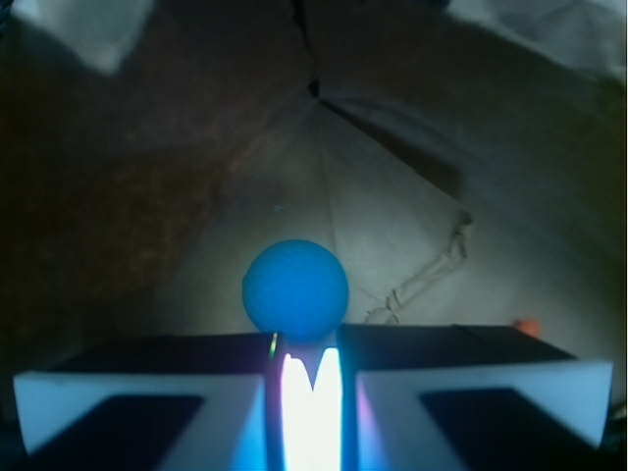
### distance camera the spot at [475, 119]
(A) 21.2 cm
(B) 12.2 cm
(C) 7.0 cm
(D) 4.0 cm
B

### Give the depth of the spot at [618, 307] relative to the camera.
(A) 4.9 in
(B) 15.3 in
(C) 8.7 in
A

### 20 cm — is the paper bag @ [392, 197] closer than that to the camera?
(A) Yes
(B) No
A

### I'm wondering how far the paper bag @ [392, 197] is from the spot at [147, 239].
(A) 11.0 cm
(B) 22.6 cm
A

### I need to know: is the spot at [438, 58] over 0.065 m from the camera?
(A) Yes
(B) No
A

